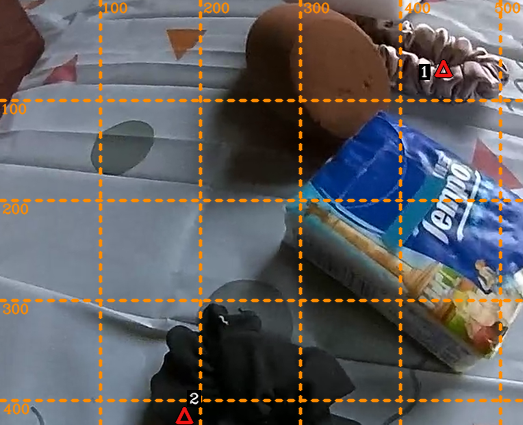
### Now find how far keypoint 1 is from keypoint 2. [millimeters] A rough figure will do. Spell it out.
One hundred sixty-three millimetres

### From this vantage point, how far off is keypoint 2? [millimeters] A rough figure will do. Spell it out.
One hundred millimetres

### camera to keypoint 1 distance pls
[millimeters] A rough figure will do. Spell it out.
One hundred sixty millimetres

